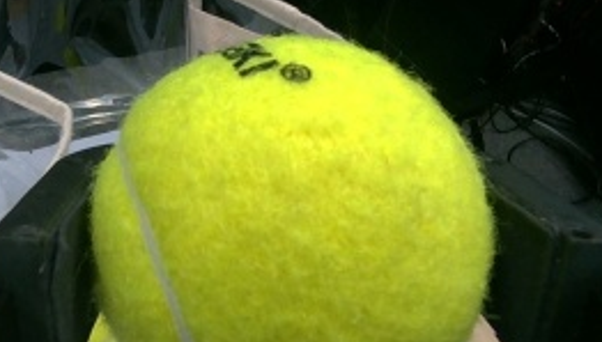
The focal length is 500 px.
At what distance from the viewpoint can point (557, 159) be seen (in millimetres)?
1719

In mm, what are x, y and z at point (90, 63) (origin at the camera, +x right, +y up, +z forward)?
(-159, 82, 359)

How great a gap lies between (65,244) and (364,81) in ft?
0.158

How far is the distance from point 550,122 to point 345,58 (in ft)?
6.424

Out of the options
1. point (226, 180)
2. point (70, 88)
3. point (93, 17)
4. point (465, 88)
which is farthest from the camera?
point (465, 88)

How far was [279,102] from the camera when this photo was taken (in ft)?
0.214

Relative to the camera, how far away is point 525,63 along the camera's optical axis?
5.774 ft

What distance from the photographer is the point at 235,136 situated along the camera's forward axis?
0.206 feet

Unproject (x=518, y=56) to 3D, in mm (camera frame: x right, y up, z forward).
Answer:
(716, 386, 1752)

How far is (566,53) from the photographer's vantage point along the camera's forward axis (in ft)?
5.942

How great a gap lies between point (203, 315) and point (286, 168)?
22mm

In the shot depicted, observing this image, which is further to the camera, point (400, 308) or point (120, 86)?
point (120, 86)

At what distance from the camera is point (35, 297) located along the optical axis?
65 mm

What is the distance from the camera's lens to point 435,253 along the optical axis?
0.067 m

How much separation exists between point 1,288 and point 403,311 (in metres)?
0.053

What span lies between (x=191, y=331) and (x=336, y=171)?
0.092 ft

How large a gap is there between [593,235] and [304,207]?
42 millimetres

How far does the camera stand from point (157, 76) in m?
0.364

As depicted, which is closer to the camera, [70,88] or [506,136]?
[70,88]

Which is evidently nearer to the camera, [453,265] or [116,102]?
[453,265]

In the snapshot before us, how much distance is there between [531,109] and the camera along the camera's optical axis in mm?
1866

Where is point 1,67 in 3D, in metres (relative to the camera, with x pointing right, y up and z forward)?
(-0.188, 0.065, 0.290)

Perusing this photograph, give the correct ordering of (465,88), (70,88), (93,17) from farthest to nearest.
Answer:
(465,88), (70,88), (93,17)
